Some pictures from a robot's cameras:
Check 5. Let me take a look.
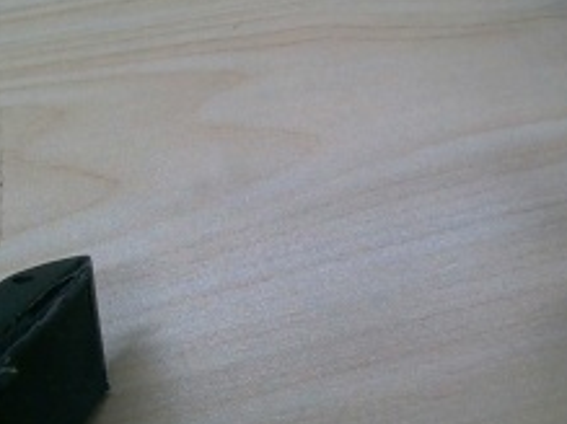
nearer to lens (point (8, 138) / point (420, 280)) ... Point (420, 280)
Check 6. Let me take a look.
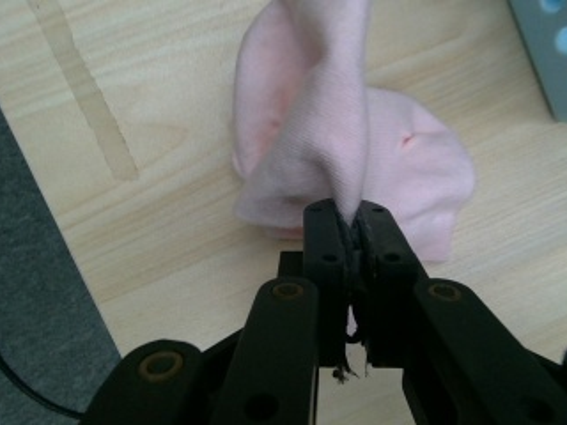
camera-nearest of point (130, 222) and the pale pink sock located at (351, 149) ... The pale pink sock located at (351, 149)
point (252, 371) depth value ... 55 millimetres
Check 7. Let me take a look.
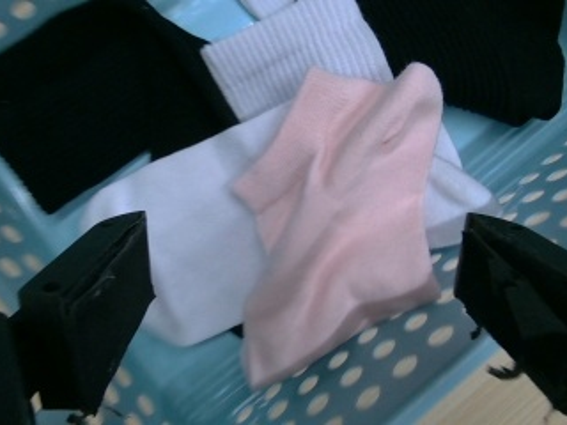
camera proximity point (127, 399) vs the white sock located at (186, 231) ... Point (127, 399)
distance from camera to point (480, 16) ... 178 millimetres
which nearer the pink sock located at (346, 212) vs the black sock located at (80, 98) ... The pink sock
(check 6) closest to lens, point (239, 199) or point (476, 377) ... Point (476, 377)
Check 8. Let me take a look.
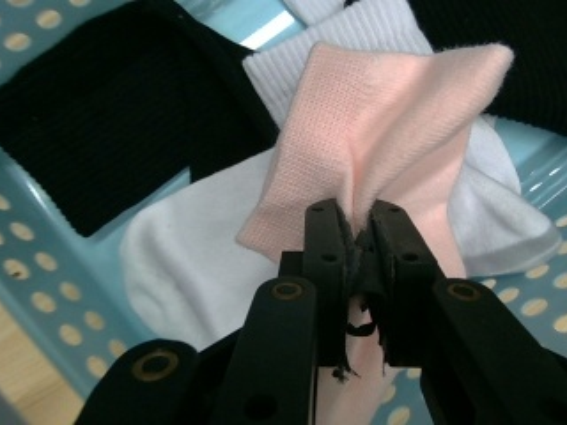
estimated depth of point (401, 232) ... 88 millimetres
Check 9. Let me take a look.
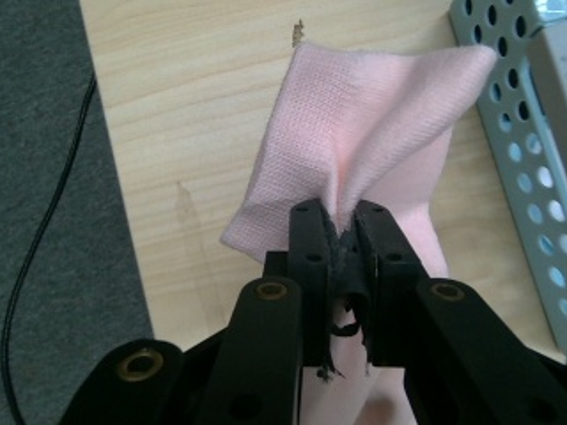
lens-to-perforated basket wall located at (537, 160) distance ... 158 millimetres
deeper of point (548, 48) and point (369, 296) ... Point (548, 48)
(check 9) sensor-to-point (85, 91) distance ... 885 millimetres
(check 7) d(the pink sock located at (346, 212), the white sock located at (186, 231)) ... 73 millimetres
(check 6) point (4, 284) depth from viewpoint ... 804 millimetres
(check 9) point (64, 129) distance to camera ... 880 millimetres
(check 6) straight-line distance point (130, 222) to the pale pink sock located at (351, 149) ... 97 millimetres
